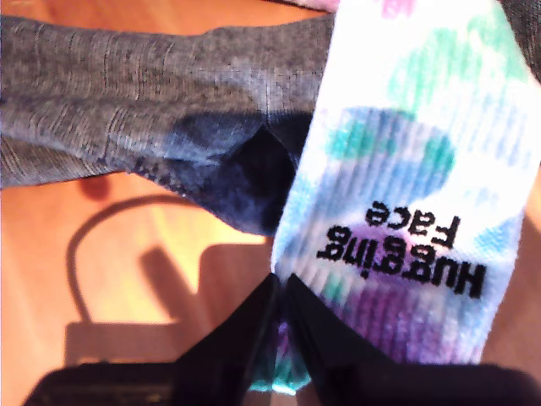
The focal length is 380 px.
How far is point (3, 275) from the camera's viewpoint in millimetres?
151

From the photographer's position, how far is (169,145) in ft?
0.447

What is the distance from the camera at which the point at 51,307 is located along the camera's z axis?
0.149 metres

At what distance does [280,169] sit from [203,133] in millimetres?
30

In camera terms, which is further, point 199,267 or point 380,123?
point 199,267

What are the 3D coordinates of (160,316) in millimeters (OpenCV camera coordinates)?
(-44, 43, 146)

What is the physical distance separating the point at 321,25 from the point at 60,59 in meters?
0.101

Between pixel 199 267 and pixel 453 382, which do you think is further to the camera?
pixel 199 267

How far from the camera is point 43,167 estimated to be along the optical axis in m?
0.143

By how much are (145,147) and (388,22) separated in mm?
92

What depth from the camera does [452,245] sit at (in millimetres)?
120

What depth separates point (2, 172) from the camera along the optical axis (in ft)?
0.474

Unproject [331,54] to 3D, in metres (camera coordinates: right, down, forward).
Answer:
(0.018, -0.049, 0.126)

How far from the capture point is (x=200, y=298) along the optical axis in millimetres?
145

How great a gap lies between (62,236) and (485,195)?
15.2 centimetres

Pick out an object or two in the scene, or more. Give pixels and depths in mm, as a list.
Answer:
- dark grey-black sock (128, 94): 145 mm

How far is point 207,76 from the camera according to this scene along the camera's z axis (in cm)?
14.1

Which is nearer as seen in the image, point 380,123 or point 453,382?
point 453,382
